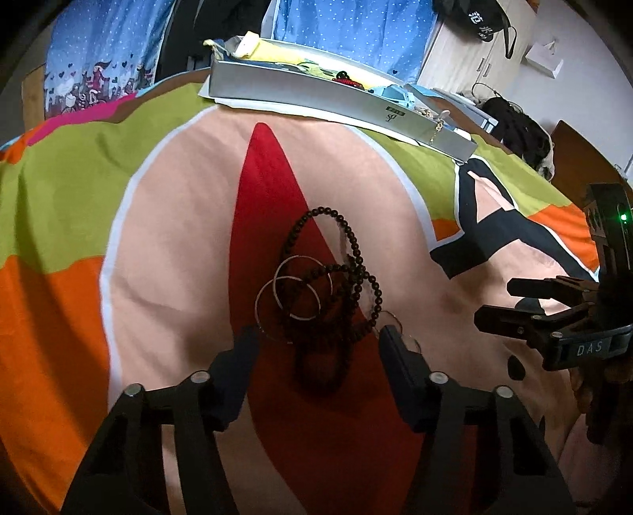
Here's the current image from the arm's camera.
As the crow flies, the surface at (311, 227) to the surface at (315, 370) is ten centimetres.
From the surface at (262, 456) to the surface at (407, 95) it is thirty-six centimetres.
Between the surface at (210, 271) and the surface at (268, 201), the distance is seven centimetres.
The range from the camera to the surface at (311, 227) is eighteen centimetres.
